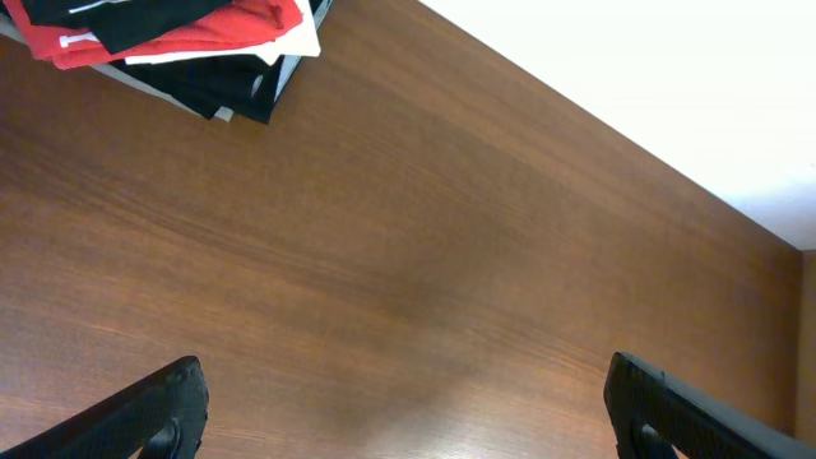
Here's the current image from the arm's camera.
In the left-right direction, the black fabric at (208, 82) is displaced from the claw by 20 cm left.
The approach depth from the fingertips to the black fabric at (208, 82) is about 36 cm.
